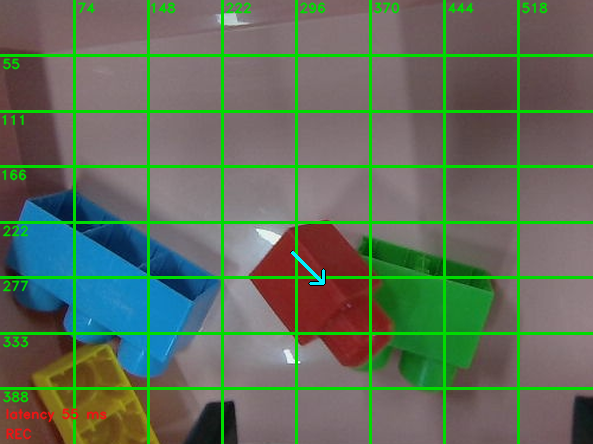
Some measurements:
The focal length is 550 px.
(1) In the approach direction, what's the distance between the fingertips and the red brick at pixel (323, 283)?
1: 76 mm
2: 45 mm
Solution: 2: 45 mm
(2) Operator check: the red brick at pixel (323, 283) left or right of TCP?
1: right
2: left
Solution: 2: left
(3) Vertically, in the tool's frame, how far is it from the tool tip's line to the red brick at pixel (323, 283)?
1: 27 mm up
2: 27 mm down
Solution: 1: 27 mm up
